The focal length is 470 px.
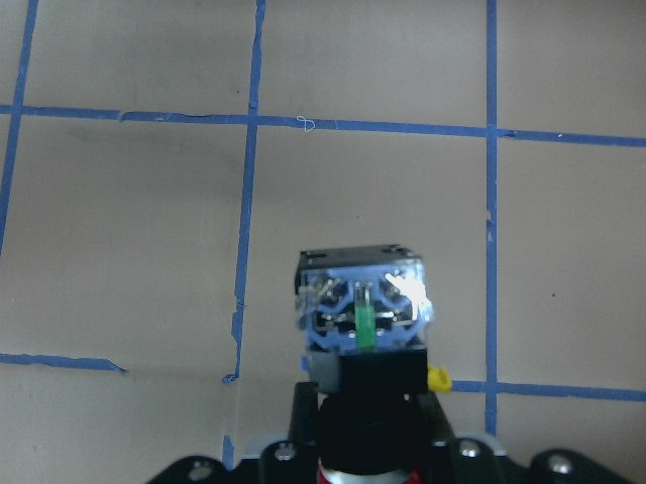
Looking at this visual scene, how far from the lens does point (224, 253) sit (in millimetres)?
450

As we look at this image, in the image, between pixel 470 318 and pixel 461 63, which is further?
pixel 461 63

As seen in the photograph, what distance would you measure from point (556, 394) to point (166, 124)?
45.5 cm

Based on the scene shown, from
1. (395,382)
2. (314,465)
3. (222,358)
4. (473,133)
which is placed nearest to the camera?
(314,465)

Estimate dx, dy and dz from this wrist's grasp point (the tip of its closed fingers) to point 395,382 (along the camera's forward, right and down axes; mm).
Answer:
(-17, 9, -15)

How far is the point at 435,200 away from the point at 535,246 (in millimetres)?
105

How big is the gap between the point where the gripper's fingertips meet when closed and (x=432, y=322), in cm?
29.4

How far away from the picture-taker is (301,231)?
1.487ft

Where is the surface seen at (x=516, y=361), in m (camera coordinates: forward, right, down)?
(0.436, 0.177, 0.110)

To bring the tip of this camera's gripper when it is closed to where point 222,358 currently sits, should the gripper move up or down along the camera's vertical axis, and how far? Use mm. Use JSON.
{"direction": "down", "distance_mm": 50}

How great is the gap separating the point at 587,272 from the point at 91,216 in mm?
482

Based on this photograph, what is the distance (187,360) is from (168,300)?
0.193 ft

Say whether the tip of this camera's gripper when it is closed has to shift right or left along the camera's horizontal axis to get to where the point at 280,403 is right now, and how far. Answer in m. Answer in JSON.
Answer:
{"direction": "left", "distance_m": 0.054}

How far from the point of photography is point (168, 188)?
459 millimetres

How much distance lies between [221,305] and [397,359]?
1.065 feet

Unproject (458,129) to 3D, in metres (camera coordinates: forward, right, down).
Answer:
(0.468, 0.133, -0.114)

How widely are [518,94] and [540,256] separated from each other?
6.52 inches

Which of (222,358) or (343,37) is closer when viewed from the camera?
(222,358)

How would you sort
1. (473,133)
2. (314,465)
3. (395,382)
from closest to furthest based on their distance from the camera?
1. (314,465)
2. (395,382)
3. (473,133)

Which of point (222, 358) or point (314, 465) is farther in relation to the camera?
point (222, 358)

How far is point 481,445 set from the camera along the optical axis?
0.12 meters

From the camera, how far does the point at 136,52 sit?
18.88 inches

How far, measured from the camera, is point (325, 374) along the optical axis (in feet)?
0.47

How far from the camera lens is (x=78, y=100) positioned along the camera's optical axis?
0.47 metres

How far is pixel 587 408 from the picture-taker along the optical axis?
429mm

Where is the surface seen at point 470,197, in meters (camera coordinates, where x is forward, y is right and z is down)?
(0.458, 0.142, -0.046)

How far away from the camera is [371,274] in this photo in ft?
0.47
